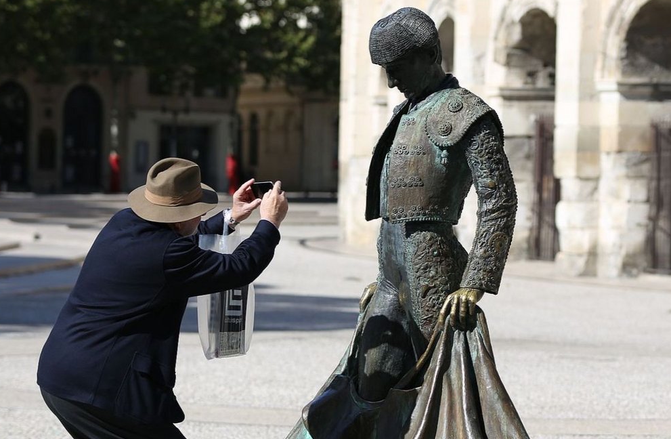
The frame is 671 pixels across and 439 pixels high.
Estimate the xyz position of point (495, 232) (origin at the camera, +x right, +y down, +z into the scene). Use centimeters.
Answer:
(59, 5, 596)

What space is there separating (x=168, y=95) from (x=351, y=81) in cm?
2997

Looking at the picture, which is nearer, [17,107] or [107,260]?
[107,260]

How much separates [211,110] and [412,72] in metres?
57.4

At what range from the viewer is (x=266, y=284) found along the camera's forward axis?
2170 cm

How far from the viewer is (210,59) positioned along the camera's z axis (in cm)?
5391

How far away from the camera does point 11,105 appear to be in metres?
57.4

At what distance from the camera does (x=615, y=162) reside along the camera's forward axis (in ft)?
77.6

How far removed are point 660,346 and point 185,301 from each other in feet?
33.8

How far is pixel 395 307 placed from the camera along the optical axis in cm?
616

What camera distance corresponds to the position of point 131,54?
53.3m

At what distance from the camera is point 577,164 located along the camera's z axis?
2406 cm

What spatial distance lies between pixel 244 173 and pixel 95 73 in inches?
268

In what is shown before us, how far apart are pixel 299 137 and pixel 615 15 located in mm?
42021

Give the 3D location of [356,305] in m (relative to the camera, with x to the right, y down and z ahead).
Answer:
(0.24, 0.98, 18.55)

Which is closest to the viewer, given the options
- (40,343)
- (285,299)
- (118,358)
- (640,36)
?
(118,358)

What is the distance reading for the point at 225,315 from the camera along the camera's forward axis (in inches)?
234

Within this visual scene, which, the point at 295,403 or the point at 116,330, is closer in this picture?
the point at 116,330

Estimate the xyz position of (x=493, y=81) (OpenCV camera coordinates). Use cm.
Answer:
(252, -220, 2605)

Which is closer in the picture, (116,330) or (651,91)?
(116,330)

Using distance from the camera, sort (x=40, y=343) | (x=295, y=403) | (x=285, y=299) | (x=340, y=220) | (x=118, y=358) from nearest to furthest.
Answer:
1. (x=118, y=358)
2. (x=295, y=403)
3. (x=40, y=343)
4. (x=285, y=299)
5. (x=340, y=220)

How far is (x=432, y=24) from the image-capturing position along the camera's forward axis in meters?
6.17

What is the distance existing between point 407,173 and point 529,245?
20717 mm
